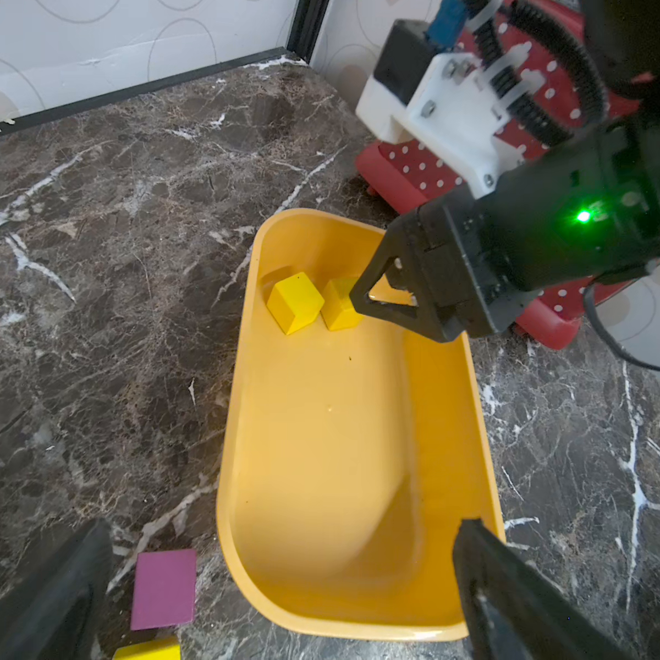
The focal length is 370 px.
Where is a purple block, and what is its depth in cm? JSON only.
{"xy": [164, 588], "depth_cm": 18.3}
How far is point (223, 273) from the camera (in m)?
0.315
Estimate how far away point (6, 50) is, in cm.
31.6
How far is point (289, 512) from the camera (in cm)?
24.0
